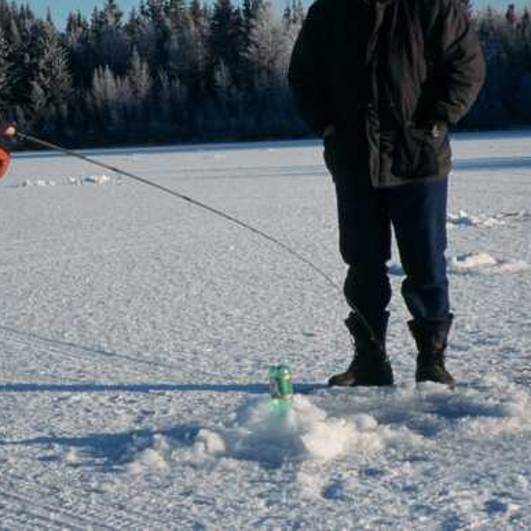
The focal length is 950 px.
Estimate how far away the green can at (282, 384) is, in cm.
358.4
